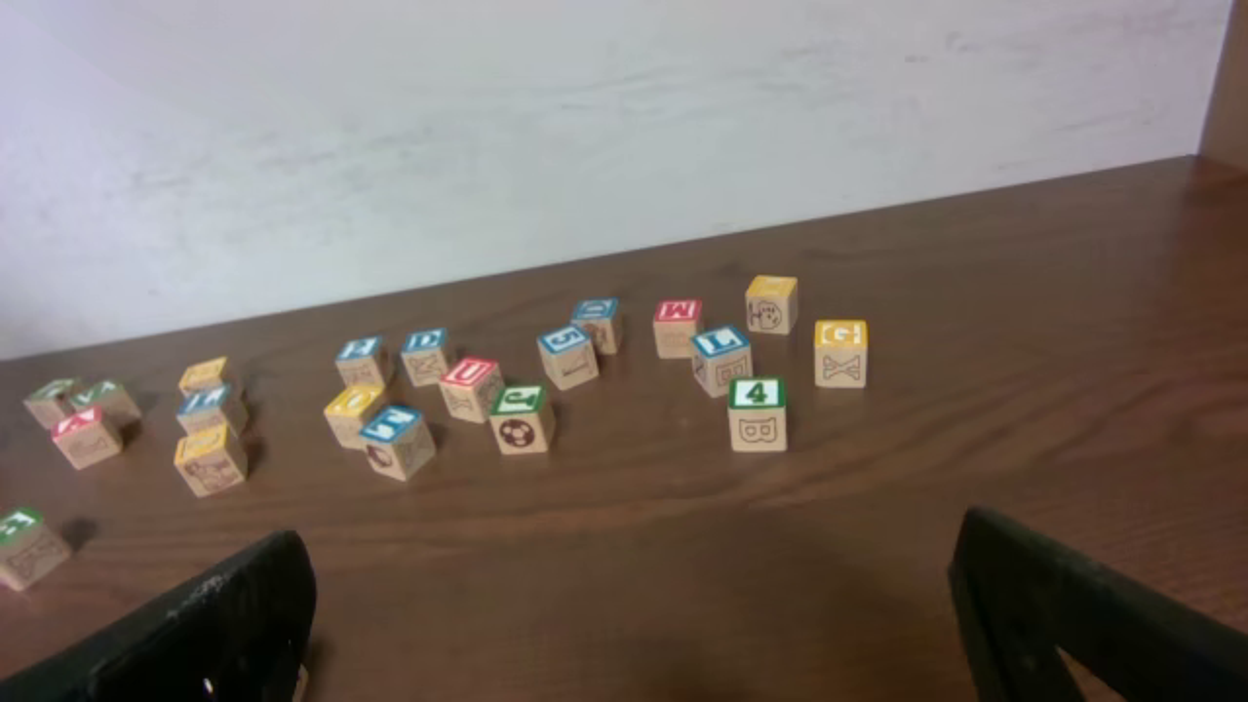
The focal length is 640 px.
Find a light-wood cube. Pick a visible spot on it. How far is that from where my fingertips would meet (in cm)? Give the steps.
Where the fingertips would meet: at (616, 580), depth: about 9.5 cm
Light-wood cube: at (839, 332), depth: about 38.3 cm
Ahead = object depth - fingertip depth = 38.3 - 9.5 = 28.8 cm
Right of the fingertips: about 13.4 cm
Down from the fingertips: about -4.4 cm
Distance = sqrt(ahead^2 + right^2 + down^2) = sqrt(28.8^2 + 13.4^2 + (-4.4)^2) = 32.1 cm
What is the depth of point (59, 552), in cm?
36.8
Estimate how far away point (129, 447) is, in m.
0.468
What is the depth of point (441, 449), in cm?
40.3
